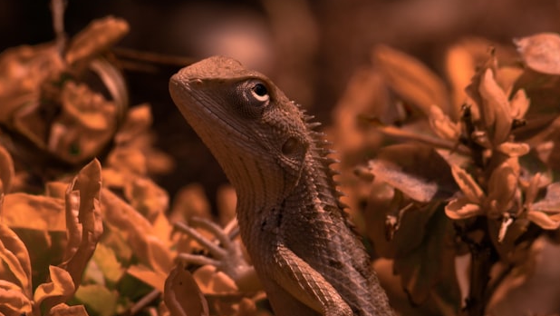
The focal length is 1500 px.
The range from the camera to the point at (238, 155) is 31.7 centimetres.
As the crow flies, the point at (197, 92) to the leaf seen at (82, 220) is 6.2 centimetres.
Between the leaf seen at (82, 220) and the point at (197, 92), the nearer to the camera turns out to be the leaf seen at (82, 220).
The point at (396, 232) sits 29.8 centimetres from the camera.
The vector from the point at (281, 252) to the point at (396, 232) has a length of 2.6 centimetres.
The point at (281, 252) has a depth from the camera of 31.0 centimetres.
